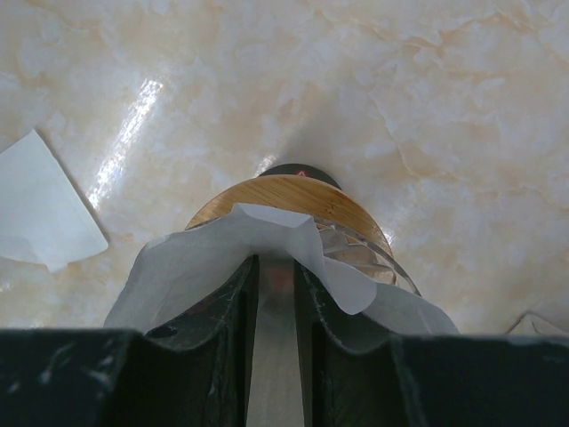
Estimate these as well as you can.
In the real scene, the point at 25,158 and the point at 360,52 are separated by 11.5 in, point to point.
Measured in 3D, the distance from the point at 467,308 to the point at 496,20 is 9.0 in.
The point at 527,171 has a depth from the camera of 10.8 in.
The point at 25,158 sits 11.6 in from the camera.
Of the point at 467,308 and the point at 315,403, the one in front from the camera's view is the point at 315,403.
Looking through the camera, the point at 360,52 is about 10.4 in away.
